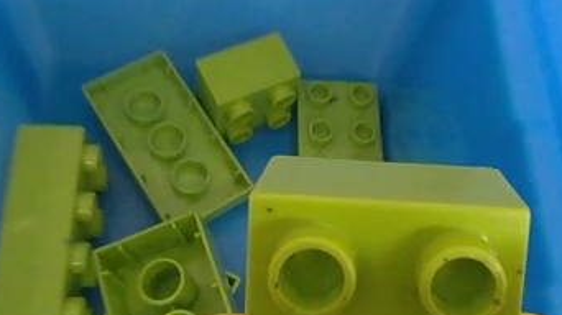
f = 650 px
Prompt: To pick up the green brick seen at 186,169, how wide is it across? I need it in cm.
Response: 3.1 cm

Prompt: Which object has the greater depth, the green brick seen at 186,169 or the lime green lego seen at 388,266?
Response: The green brick

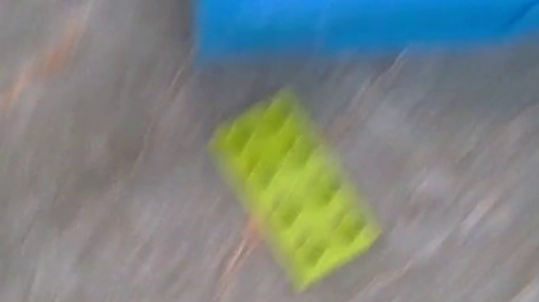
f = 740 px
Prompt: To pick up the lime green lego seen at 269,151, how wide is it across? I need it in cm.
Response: 3.6 cm

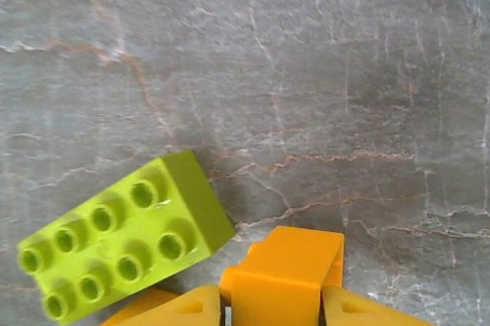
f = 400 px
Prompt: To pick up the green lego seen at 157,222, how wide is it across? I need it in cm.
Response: 3.1 cm

